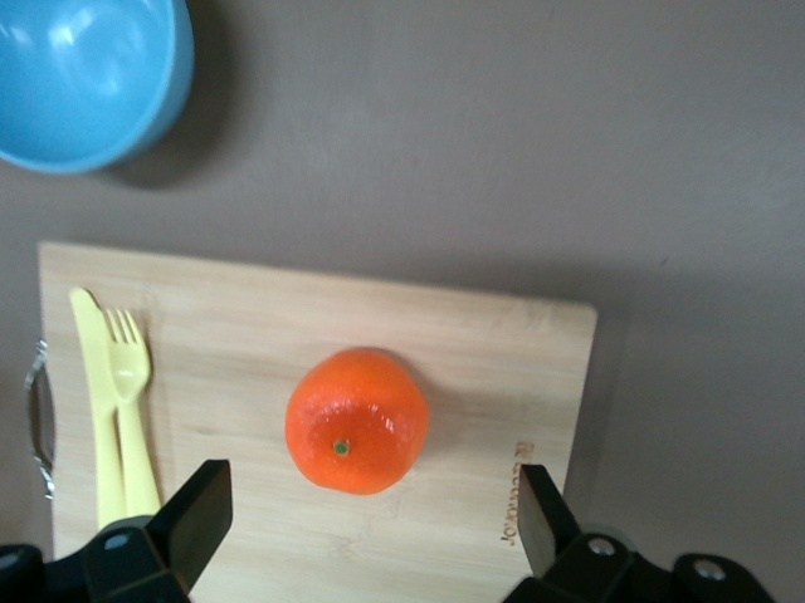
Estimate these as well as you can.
### Is the orange more than 10 centimetres in width? True or false?
False

### Give me the range from the camera to the orange. In cm, please. Roughly is fine. Say it as you would aloud.
Twenty-four centimetres

